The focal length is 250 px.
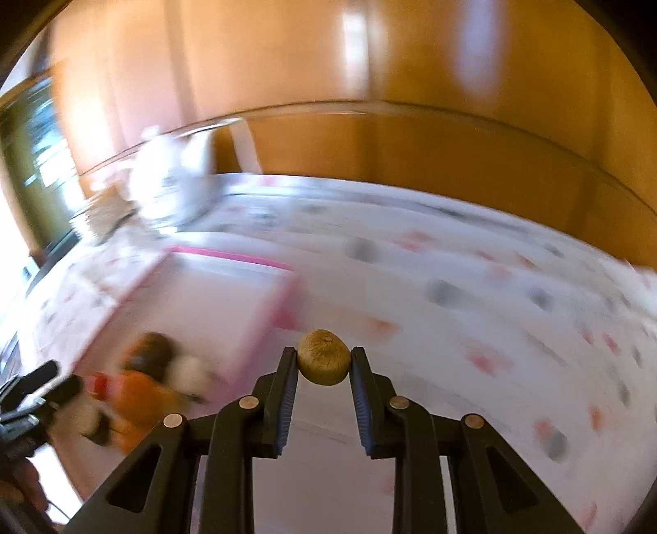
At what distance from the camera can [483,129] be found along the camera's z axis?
0.25 metres

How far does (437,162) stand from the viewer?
1.049 ft

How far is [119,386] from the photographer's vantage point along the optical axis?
0.12 m

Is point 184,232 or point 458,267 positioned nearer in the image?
point 458,267

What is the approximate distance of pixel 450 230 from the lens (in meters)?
0.31

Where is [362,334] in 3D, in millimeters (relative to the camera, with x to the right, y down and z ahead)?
(34, 42, 215)

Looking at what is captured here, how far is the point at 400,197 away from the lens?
0.36 metres

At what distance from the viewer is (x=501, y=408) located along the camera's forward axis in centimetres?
15.2

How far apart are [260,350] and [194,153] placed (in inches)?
13.32

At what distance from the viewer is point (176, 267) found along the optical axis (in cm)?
29.4

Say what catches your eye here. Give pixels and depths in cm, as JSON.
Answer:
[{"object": "tray", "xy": [229, 258], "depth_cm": 26.0}, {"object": "small brown round fruit", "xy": [323, 362], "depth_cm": 10.7}]

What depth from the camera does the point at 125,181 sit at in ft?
1.30

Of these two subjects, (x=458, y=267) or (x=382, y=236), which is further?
(x=382, y=236)

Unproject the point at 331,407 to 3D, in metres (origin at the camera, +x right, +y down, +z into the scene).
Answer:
(0.006, 0.088, 0.170)

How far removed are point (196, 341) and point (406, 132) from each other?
1.243 feet

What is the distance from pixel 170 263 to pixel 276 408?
28.7cm

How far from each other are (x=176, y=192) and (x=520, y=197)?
550 millimetres

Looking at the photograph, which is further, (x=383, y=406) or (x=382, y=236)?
(x=382, y=236)
